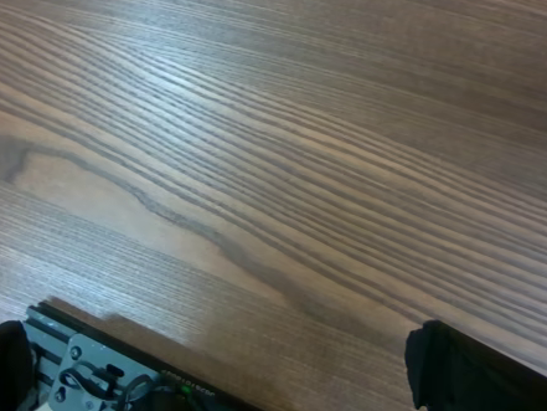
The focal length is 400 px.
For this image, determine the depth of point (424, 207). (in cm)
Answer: approx. 31.5 cm
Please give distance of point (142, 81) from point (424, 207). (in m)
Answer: approx. 0.250 m
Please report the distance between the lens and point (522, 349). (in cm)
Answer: approx. 30.9 cm
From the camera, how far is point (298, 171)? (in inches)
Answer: approx. 12.7 in
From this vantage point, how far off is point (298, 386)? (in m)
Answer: approx. 0.319 m
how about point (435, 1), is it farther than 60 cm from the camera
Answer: nope
